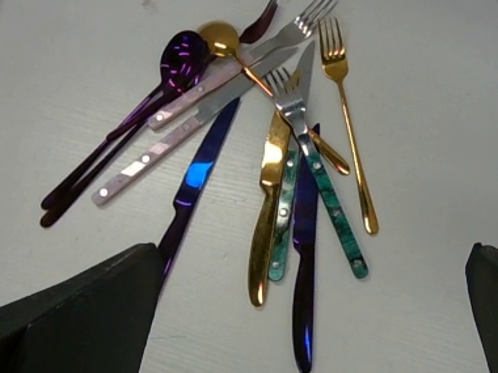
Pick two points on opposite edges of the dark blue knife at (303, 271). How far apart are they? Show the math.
Physical size ≈ 17.3 cm
Edge pixels: (300, 372), (307, 162)
Apparent size = sqrt((307 - 300)^2 + (372 - 162)^2) = 210 px
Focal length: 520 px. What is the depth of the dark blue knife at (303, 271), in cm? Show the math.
Distance = focal length * physical size / apparent size = 520 * 17.3 / 210 = 42.8 cm
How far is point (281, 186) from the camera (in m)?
0.448
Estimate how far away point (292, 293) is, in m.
0.421
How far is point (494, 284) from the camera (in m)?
0.125
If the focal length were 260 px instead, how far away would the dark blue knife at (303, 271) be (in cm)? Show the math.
Distance = focal length * physical size / apparent size = 260 * 17.3 / 210 = 21.4 cm
